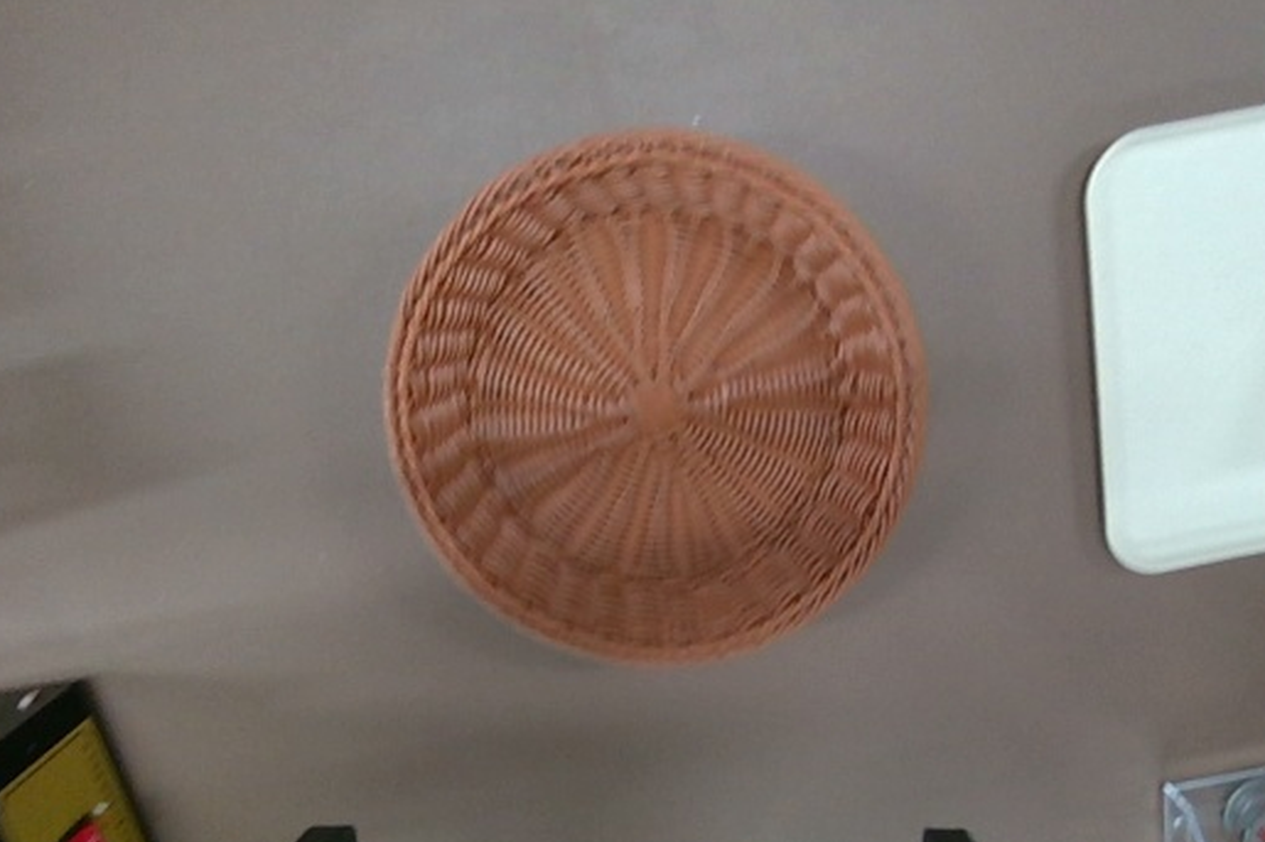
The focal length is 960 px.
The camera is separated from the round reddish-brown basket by 21.8 inches.
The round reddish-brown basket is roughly 11.4 inches across.
